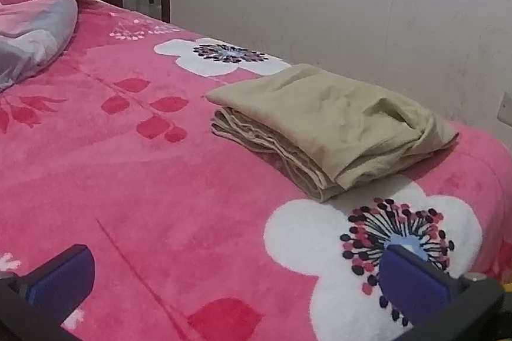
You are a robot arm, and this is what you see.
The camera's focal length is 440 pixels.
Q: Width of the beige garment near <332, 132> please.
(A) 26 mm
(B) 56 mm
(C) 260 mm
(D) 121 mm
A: C
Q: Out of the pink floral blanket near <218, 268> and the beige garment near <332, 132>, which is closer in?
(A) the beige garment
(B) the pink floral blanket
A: B
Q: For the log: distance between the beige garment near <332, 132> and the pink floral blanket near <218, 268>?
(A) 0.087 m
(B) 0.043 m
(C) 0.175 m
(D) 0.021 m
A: C
